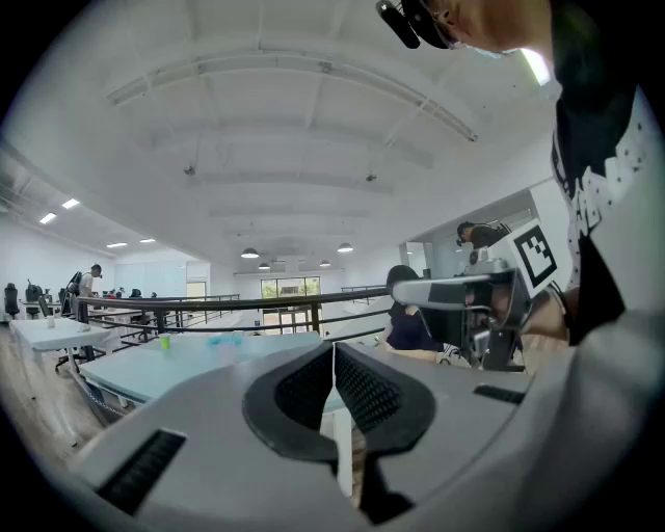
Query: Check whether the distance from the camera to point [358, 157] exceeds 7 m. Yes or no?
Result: no
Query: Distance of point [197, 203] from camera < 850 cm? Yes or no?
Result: yes
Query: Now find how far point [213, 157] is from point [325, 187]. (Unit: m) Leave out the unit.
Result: 2.93
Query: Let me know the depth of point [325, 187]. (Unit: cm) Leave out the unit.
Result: 424
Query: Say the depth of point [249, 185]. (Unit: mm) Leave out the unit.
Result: 3639
